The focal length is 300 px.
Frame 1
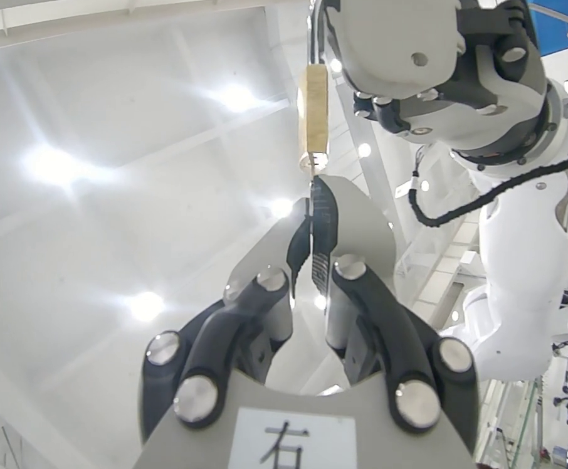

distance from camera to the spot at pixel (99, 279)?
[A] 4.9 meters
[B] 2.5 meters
[B] 2.5 meters
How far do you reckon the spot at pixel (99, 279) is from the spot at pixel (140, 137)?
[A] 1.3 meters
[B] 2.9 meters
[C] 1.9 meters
[A] 1.3 meters
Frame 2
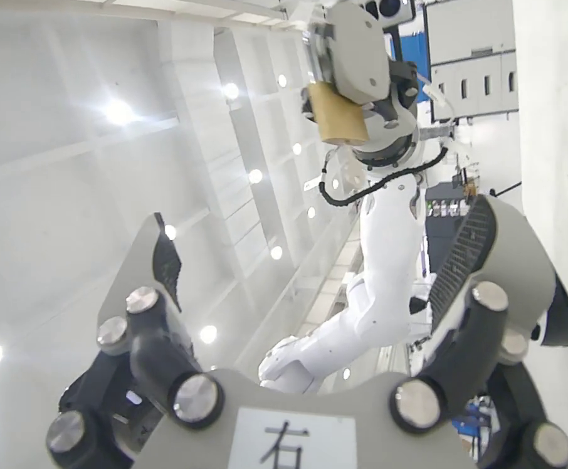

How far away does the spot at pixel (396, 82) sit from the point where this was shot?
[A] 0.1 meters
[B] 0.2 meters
[B] 0.2 meters
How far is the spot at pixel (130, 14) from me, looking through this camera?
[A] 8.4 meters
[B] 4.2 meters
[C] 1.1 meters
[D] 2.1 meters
[B] 4.2 meters
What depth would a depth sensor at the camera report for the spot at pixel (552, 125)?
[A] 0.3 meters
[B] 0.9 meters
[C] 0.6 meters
[A] 0.3 meters
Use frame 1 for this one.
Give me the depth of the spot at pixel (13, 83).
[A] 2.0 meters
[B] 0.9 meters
[A] 2.0 meters
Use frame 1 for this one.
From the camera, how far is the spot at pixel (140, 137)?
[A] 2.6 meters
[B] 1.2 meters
[A] 2.6 meters
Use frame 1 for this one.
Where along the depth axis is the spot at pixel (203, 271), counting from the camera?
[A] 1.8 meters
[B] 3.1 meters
[B] 3.1 meters
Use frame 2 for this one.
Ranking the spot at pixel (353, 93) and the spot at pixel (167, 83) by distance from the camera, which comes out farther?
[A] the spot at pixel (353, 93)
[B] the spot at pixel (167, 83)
[B] the spot at pixel (167, 83)
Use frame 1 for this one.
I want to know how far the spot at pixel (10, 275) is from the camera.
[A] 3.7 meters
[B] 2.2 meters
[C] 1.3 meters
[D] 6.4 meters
[B] 2.2 meters
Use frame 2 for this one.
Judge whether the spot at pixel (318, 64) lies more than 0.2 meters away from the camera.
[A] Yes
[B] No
[B] No
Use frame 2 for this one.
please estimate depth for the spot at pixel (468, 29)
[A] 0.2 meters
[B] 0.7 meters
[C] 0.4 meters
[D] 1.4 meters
[D] 1.4 meters
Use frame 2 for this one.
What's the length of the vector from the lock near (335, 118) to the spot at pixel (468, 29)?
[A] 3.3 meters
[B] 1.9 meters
[B] 1.9 meters
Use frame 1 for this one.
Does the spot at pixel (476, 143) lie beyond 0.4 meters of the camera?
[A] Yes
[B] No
[B] No
